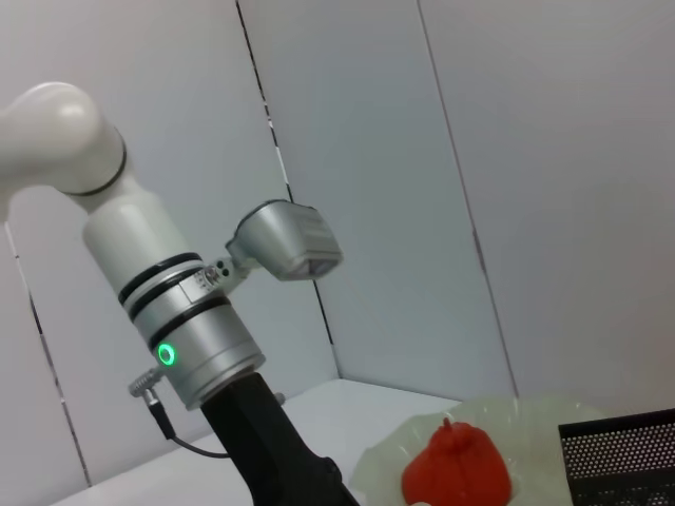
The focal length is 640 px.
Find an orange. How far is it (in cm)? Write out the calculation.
Pixel: (456, 472)
Endpoints: (410, 461), (503, 461)
Span in pixels = 503 - 410 = 93 px
Physical span ≈ 7.6 cm
Distance from the camera = focal length × physical span / span in pixels = 640 × 7.6 / 93 = 52.3 cm
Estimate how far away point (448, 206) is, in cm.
71.2
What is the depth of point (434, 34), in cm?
66.1
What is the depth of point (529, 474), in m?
0.561
